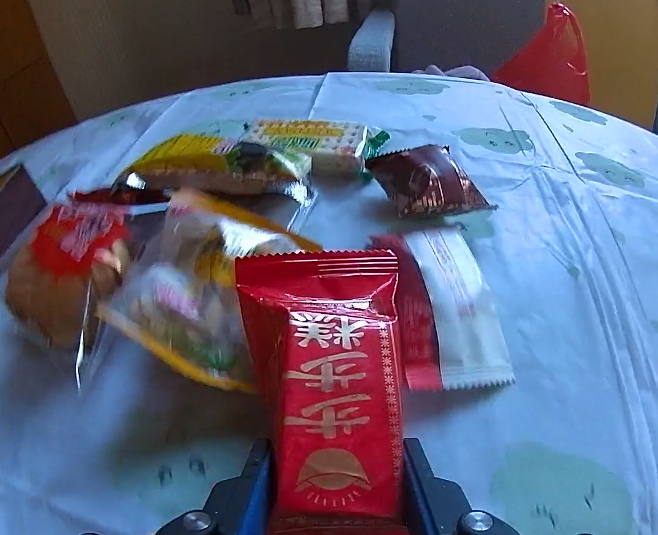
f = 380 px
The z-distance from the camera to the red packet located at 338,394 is 0.11m.
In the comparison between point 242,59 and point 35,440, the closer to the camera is point 35,440.
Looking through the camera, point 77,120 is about 1.50m away.
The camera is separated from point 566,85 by 0.48m.
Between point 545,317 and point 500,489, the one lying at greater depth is point 545,317.
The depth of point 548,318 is 0.15m.
